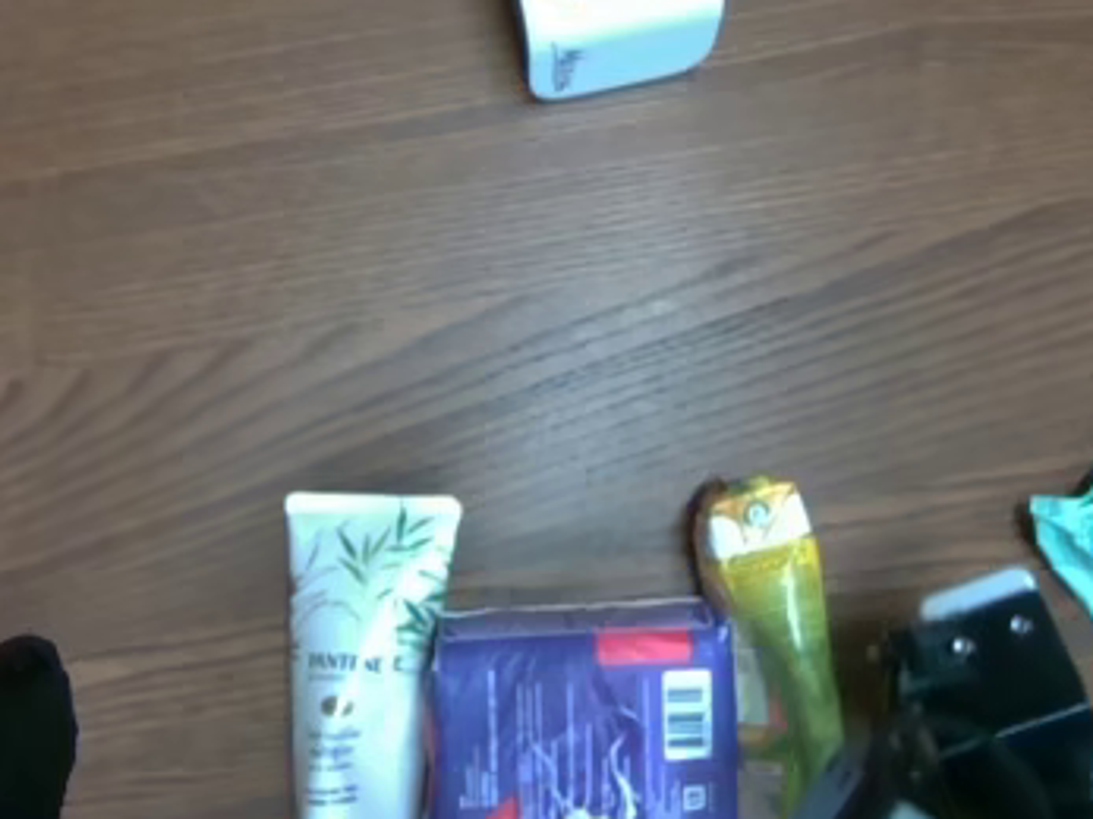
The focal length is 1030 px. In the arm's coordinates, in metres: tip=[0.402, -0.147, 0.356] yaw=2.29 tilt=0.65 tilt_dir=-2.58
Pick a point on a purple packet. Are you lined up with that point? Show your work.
Purple packet: at (581, 691)
Where the gripper would land if lowered vertically: (481, 559)
Error right in the picture ≈ 0.038 m
Error up in the picture ≈ -0.048 m
Picture right, in the arm's axes = (cos(yaw), sin(yaw)) = (cos(2.29), sin(2.29)) = (-0.659, 0.752)
Picture up, in the arm's axes = (-sin(yaw), cos(yaw)) = (-0.752, -0.659)
Move = error right · picture right + error up · picture up = 0.038 · (-0.659, 0.752) + (-0.048) · (-0.752, -0.659) = (0.011, 0.060) m
Target = tip + move = (0.402, -0.147) + (0.011, 0.060) = (0.413, -0.087) m
Length of the move = √(0.011² + 0.060²) = 0.061 m
Lined up (within 0.02 m)? 0.061 ≥ 0.02, so no
